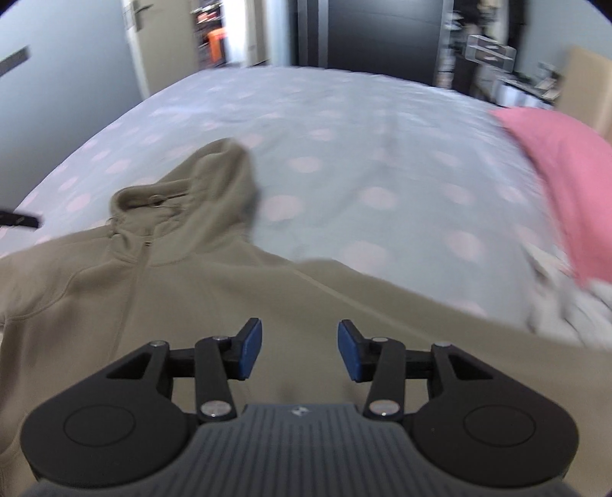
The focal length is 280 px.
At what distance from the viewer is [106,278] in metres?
0.309

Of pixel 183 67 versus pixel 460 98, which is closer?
pixel 460 98

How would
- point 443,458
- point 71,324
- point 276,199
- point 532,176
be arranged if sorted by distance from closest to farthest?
1. point 443,458
2. point 71,324
3. point 276,199
4. point 532,176

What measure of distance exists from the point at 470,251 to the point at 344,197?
0.240m

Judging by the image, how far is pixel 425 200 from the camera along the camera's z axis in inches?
19.52

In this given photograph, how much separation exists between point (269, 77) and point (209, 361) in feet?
3.994

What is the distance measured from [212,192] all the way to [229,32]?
138.03 inches

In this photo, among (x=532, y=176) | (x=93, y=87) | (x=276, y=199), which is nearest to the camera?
(x=276, y=199)

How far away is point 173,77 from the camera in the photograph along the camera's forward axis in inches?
71.21

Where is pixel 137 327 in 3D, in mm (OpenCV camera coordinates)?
(-190, 81, 286)

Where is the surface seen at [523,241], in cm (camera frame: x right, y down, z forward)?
(42.7, -3.0, 43.1)

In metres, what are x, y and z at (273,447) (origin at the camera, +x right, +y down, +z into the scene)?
(-0.005, 0.036, 0.045)

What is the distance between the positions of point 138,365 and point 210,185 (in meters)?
0.392

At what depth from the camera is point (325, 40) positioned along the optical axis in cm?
171.0

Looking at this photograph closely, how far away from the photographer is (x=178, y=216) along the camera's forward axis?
1.372ft

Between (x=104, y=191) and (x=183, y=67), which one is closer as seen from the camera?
(x=104, y=191)

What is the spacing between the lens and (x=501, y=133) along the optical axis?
0.746 meters

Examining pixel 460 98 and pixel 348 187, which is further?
pixel 460 98

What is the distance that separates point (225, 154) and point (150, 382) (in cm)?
44.0

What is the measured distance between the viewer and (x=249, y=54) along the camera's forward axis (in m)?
2.865

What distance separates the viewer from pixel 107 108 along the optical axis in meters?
1.387

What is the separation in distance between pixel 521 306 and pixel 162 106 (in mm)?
1204

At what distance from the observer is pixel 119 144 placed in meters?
0.704
